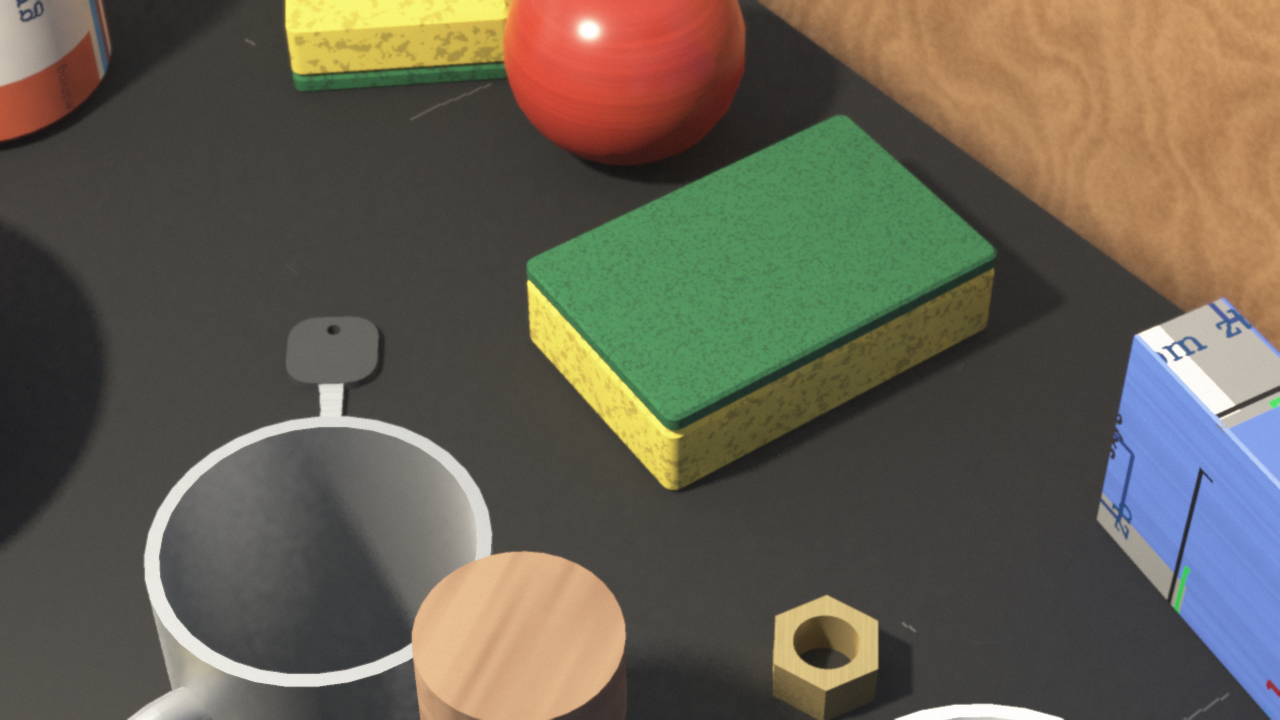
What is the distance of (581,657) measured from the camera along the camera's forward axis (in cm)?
34.2

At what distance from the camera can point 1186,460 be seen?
0.603m

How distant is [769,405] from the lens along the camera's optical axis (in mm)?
662

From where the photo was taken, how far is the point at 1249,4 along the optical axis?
1.014m

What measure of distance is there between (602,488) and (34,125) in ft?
0.738

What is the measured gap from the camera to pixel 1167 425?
605 millimetres

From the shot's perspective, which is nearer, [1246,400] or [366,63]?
[1246,400]

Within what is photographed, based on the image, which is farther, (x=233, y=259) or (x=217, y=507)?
(x=233, y=259)

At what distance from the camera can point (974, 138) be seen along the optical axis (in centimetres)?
120.9

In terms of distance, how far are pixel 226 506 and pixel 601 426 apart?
0.552 ft

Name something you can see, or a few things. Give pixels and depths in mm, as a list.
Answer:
- key (332, 358): 695 mm
- sponge (758, 298): 671 mm

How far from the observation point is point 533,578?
1.154 ft

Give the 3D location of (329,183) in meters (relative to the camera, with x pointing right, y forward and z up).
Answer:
(-0.095, 0.749, 0.054)

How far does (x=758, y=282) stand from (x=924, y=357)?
0.055 m

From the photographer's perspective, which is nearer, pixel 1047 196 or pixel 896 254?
pixel 896 254

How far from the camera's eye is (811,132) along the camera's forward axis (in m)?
0.717

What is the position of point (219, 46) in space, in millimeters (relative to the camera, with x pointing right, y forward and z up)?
(-136, 794, 101)

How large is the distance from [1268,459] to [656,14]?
22.9 cm
